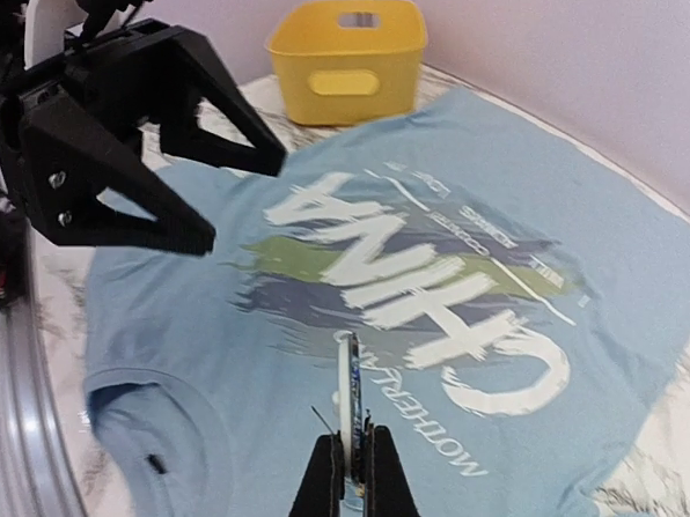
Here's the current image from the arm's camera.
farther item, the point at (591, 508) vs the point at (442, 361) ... the point at (442, 361)
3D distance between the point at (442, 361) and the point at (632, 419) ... 0.170 metres
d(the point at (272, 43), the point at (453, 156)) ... 0.289 metres
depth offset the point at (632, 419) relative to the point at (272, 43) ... -0.245 metres
